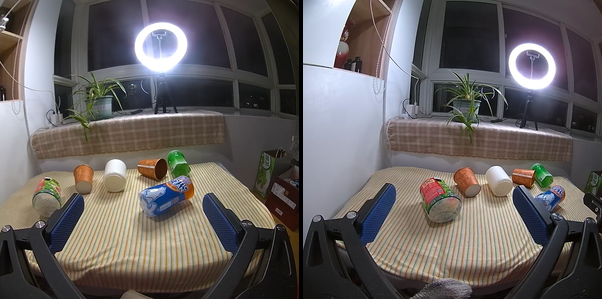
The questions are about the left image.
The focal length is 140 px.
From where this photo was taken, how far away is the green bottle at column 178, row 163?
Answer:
It's 429 millimetres away.
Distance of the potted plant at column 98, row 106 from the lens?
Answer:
Roughly 628 millimetres.
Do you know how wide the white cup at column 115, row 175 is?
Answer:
Something like 65 millimetres.
